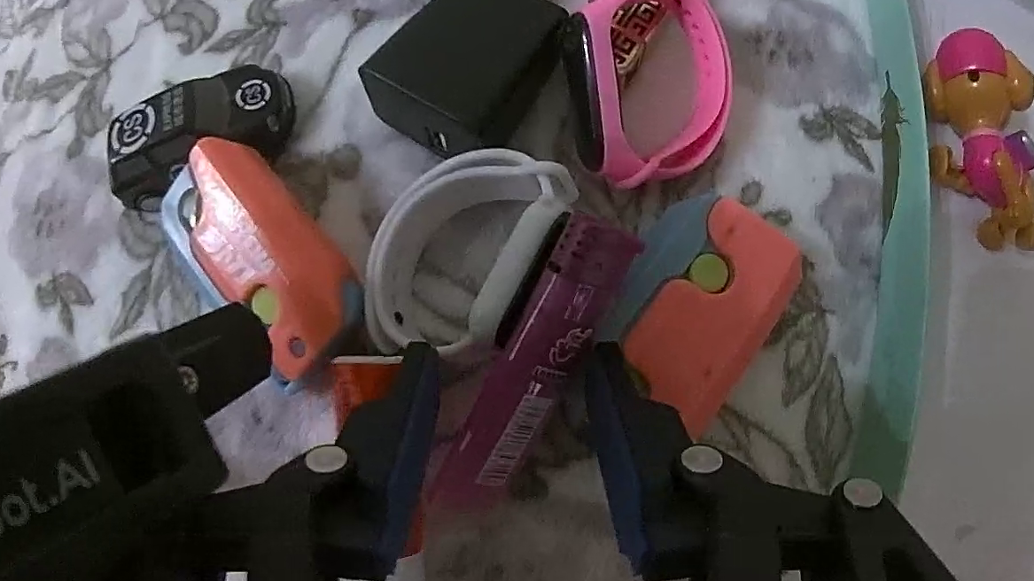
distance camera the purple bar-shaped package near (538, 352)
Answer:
around 11.5 cm
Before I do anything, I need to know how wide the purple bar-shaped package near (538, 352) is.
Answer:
around 1.6 cm
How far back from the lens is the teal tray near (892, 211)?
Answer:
around 14.3 cm
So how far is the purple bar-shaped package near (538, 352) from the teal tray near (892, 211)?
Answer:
around 12.4 cm
